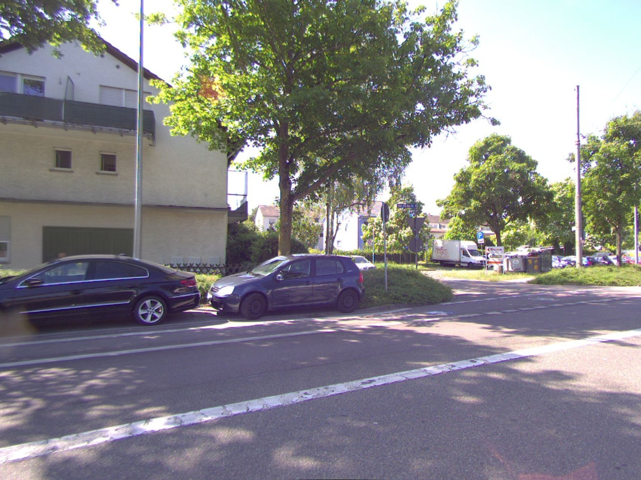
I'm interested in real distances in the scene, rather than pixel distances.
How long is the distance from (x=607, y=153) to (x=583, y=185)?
2785 mm

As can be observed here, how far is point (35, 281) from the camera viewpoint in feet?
24.9

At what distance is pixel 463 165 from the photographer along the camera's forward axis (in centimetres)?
2836

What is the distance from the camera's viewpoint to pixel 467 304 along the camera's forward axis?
1099 cm

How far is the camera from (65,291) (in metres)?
7.75

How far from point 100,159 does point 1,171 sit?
3.39 metres

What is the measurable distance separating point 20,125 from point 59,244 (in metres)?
4.50

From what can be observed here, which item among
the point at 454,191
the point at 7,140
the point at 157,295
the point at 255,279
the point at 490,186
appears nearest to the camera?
the point at 157,295

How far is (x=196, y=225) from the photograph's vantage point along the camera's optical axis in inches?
719

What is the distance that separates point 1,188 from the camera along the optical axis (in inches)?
625

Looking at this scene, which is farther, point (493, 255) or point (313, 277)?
point (493, 255)

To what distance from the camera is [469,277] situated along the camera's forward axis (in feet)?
75.8

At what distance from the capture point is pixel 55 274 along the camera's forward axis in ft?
29.8

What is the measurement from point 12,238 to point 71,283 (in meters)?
10.7

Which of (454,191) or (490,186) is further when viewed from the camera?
(454,191)

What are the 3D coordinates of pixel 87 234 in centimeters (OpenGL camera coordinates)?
(-955, 23, -1674)

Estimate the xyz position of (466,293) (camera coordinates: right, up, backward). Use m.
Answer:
(5.58, -1.94, -14.73)

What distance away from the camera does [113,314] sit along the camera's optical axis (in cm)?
812

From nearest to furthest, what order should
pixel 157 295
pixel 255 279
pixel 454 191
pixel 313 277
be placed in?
pixel 157 295 → pixel 255 279 → pixel 313 277 → pixel 454 191

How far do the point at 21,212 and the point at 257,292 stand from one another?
1236cm

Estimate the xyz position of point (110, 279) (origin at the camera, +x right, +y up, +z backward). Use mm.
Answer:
(-4227, -771, -8190)

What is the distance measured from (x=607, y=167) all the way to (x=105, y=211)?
26.6 m

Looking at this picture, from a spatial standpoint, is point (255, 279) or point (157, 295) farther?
point (255, 279)
